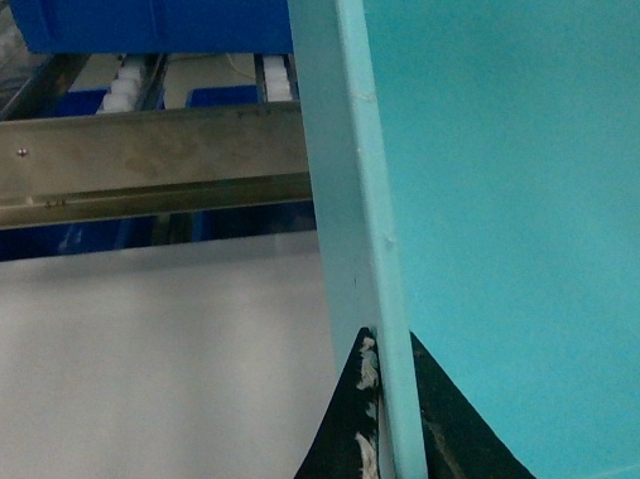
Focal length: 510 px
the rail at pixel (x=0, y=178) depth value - 40.1 centimetres
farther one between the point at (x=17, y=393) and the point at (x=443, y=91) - The point at (x=17, y=393)
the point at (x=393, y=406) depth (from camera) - 7.3 centimetres
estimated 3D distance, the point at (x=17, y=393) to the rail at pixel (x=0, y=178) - 17.9 centimetres
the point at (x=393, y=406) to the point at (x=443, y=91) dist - 14.1 centimetres
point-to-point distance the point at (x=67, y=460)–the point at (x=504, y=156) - 38.1 centimetres
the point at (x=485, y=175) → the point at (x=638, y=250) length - 6.9 centimetres
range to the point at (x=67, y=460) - 38.8 centimetres
